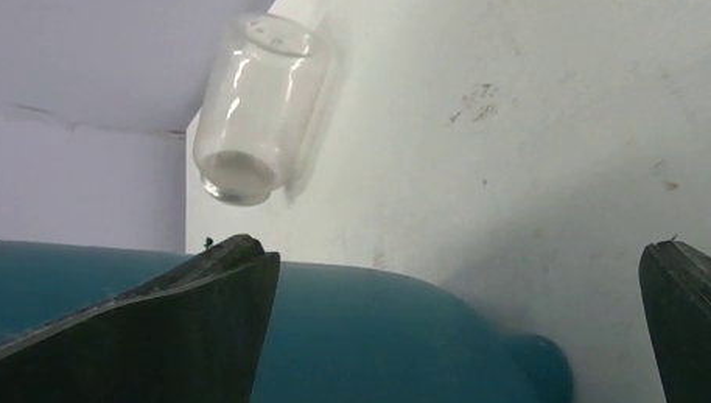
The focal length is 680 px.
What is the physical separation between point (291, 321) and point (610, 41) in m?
0.148

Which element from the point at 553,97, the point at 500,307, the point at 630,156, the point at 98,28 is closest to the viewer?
the point at 630,156

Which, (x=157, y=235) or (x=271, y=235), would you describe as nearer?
(x=271, y=235)

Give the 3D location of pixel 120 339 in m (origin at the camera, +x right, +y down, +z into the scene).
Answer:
(-0.030, 0.018, 0.094)

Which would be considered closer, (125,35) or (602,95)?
(602,95)

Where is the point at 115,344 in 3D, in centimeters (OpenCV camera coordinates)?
(-3.0, 1.8, 9.3)

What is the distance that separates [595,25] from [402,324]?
5.14 inches

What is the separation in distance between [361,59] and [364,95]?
0.98 inches

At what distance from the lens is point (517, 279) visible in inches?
10.85

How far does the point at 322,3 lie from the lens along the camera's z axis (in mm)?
498

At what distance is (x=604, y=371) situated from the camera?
22.8cm

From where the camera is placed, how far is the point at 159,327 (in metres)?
0.102

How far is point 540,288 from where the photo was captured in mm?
262

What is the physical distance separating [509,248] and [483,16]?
4.37 inches

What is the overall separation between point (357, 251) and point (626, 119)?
0.720 feet

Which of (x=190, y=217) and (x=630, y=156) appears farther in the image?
(x=190, y=217)

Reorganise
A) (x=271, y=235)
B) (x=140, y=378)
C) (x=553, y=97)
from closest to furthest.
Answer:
(x=140, y=378) → (x=553, y=97) → (x=271, y=235)

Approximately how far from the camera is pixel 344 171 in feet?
1.441

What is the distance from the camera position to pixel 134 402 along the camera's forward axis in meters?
0.095

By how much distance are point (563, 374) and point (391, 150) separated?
0.587 feet

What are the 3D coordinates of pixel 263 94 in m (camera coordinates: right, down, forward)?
(-0.065, -0.079, 0.508)

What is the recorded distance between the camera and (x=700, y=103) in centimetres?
19.6

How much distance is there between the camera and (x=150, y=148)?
896mm
